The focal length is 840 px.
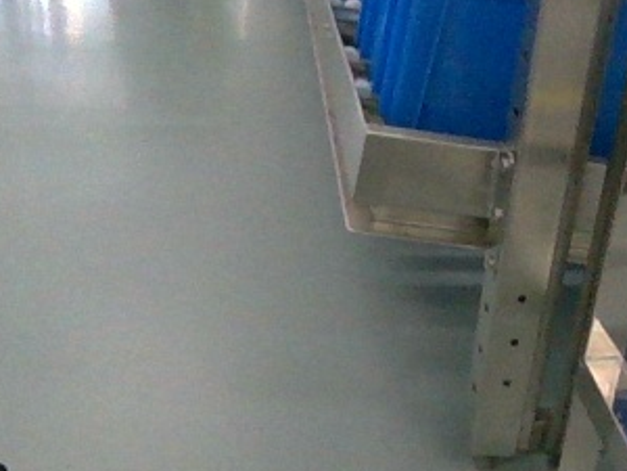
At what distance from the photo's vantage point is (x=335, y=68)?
3.393ft

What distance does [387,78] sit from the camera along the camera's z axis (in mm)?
835

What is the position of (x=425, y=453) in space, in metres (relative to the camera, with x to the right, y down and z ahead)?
(0.124, 0.244, 0.928)

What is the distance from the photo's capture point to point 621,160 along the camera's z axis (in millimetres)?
696

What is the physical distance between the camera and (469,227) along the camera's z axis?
831 mm

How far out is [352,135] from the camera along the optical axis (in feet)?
2.773

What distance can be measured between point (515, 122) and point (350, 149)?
177 mm

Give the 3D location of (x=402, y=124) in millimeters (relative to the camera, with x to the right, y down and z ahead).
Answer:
(85, -107, 832)

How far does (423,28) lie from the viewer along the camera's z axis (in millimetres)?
789

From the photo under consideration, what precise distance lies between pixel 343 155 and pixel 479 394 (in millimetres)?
285

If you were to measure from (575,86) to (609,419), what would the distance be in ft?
0.912

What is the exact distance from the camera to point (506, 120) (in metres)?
0.825

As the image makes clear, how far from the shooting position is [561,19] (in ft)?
2.244

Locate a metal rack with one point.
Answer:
(546, 199)

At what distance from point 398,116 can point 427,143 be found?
0.068m
